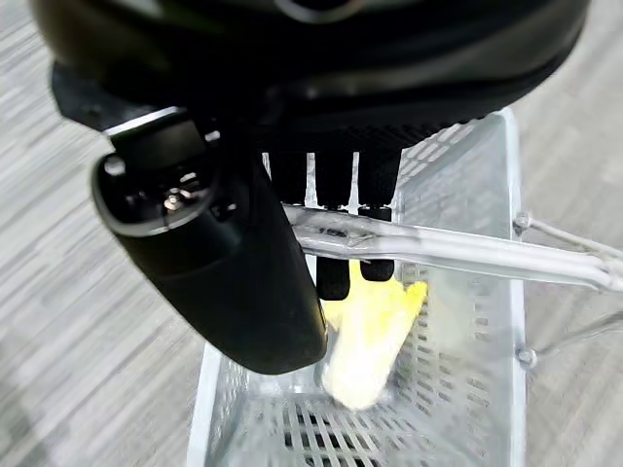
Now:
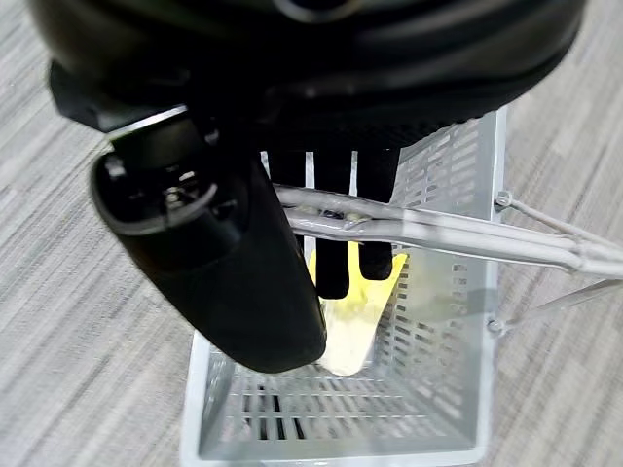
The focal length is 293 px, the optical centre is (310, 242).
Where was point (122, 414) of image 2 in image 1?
[166, 377]
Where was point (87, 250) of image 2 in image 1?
hidden
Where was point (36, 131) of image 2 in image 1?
hidden
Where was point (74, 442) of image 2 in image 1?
[121, 397]
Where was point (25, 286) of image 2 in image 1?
[106, 259]
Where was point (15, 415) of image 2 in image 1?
[75, 367]
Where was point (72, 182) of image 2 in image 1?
hidden
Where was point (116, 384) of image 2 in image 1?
[165, 349]
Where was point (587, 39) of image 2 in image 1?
out of view
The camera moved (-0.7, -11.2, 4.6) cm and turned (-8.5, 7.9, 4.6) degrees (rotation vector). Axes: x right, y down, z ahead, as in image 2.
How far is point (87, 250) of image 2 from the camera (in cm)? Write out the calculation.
In image 1: hidden, so can't triangulate
Estimated depth ≈ 64.1 cm
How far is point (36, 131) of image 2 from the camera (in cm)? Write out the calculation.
In image 1: hidden, so can't triangulate
Estimated depth ≈ 71.9 cm
